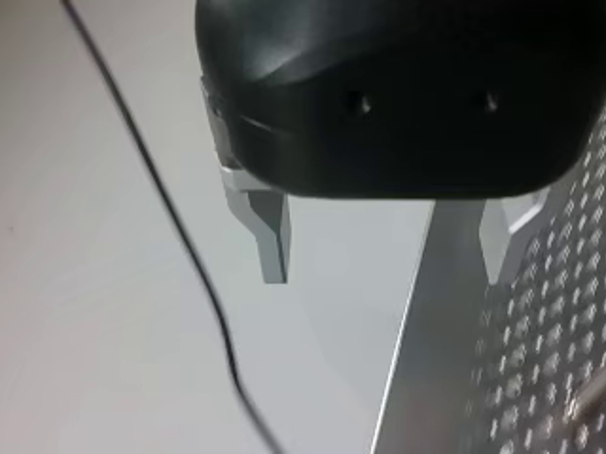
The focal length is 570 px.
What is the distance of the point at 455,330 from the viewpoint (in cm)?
36.6

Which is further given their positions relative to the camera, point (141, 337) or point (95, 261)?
point (95, 261)

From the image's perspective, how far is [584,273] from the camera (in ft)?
1.248

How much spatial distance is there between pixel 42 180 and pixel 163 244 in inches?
4.78

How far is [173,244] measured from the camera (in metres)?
0.423

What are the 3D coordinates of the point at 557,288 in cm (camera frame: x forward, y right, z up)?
(37.6, 17.1, -4.1)

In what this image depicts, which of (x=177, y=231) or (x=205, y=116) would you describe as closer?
(x=177, y=231)

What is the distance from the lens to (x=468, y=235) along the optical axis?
1.329 ft

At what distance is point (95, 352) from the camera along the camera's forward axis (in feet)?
1.247

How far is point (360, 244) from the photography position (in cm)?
40.9

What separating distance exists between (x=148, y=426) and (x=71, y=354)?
2.94 inches

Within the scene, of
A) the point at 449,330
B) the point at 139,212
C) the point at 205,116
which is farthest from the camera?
the point at 205,116

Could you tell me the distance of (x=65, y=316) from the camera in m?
0.397

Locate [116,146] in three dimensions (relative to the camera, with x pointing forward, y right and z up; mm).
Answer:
(482, -150, 65)

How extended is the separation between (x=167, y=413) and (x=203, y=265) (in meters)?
0.104

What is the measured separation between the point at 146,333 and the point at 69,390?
5.6 cm

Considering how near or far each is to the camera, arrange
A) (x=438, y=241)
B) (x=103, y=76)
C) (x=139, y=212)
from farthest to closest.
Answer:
(x=103, y=76)
(x=139, y=212)
(x=438, y=241)

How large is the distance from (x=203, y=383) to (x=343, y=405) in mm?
89

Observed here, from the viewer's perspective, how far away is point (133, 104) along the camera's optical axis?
1.668 feet

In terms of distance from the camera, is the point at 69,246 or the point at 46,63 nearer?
the point at 69,246

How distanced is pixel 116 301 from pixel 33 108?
0.216 meters

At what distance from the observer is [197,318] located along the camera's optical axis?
0.388 meters

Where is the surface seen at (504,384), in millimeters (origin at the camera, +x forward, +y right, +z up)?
(343, 124, -97)
